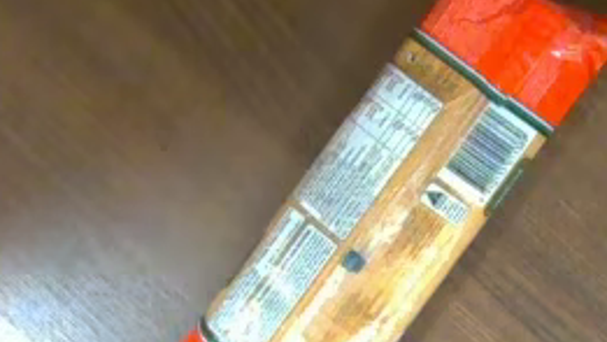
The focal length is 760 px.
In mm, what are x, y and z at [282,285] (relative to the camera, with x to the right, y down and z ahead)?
(-8, 55, 372)

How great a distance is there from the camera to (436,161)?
0.348 m

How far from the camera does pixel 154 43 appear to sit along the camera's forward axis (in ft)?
1.424

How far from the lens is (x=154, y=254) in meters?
0.432

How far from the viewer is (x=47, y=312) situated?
45.3 centimetres

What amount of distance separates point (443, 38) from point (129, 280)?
0.218 m

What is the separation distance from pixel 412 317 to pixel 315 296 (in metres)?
0.049

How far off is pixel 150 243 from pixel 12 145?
0.100 m

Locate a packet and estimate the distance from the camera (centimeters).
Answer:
(391, 219), 35.5 centimeters

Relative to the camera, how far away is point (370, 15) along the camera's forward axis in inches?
15.46

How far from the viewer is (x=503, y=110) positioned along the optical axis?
1.109 feet

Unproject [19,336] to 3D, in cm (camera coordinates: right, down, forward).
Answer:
(-15.5, 9.3, 45.9)

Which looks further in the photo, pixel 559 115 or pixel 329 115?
pixel 329 115

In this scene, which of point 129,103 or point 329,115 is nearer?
point 329,115

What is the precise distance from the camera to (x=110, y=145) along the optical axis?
44.1cm

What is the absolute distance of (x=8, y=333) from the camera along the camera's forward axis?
461 millimetres

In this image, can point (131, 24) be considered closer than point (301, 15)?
No

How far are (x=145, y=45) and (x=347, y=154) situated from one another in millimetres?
142
